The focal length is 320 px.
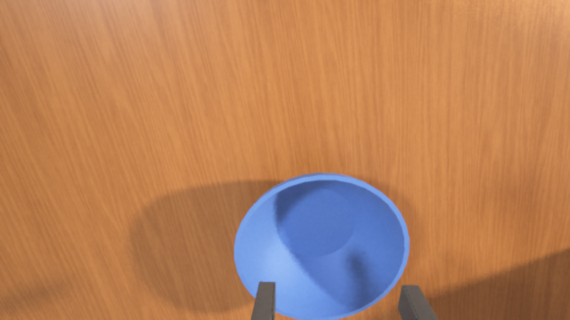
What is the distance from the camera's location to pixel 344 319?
28.3 centimetres

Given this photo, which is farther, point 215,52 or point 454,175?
point 454,175

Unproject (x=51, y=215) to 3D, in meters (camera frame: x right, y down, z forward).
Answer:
(-0.177, 0.042, 0.242)

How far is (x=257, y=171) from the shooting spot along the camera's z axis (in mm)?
231

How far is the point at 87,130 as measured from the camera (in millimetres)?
219

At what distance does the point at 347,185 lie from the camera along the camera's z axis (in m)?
0.218

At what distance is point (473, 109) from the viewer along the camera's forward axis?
0.217 m

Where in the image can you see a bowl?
[322,245]

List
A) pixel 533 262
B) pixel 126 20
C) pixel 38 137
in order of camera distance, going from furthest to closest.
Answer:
pixel 533 262, pixel 38 137, pixel 126 20

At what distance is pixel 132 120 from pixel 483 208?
0.265 meters

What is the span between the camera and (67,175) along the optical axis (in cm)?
23.1

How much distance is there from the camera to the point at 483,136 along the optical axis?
224mm

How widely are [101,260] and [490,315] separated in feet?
1.101

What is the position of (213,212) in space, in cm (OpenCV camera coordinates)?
(-5.4, 4.0, 24.3)

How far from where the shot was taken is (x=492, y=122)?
221 mm

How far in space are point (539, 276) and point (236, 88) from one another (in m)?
0.291

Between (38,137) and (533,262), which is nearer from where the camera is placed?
(38,137)

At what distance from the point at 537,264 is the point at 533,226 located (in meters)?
0.039
